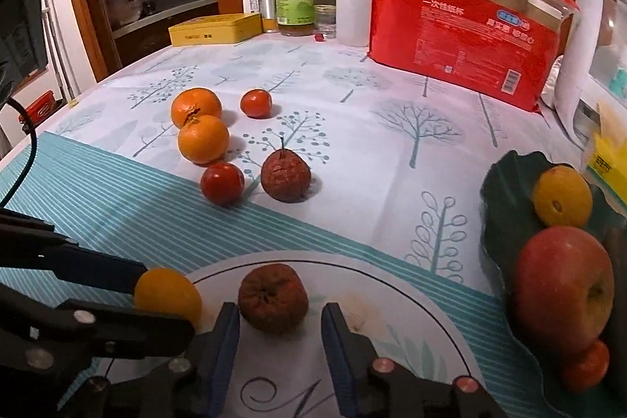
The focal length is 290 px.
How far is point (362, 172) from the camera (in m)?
0.202
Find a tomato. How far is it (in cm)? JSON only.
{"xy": [222, 182], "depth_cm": 17.4}
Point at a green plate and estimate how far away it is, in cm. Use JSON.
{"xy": [515, 216], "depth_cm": 15.4}
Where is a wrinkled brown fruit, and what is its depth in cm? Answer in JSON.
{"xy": [272, 299], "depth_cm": 11.8}
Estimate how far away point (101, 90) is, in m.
0.387
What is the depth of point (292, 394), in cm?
11.6
